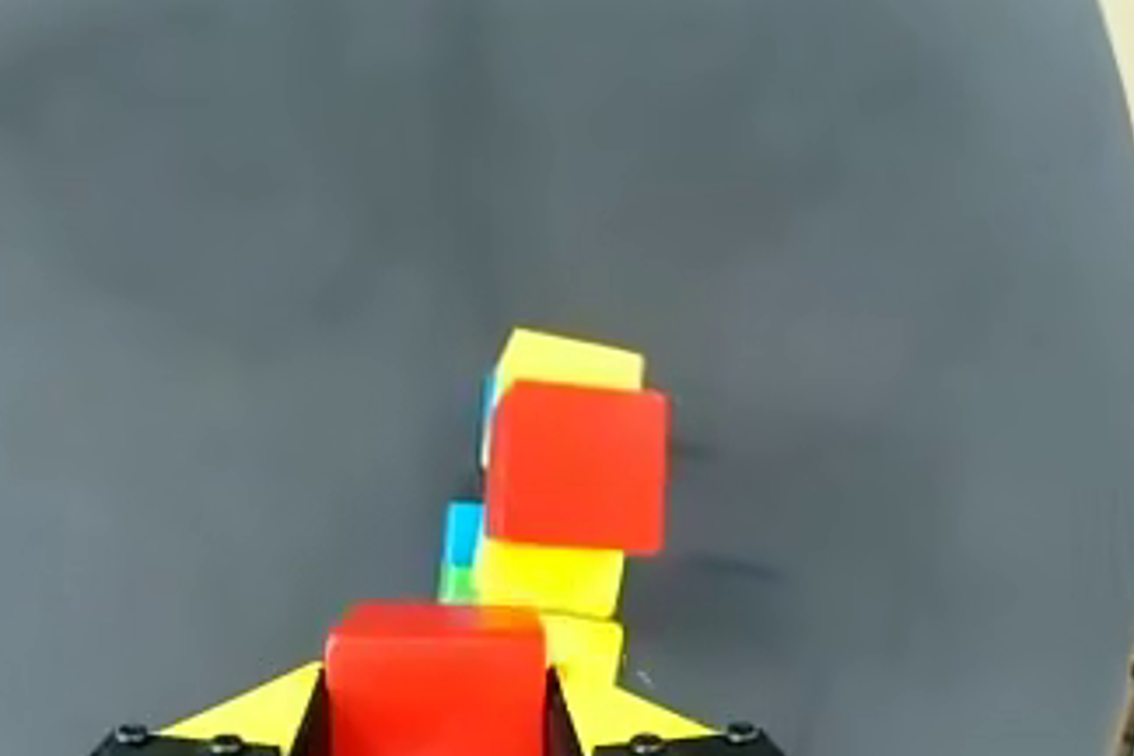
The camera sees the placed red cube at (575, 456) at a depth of 13 cm.
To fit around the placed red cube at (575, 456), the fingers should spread 3 cm.
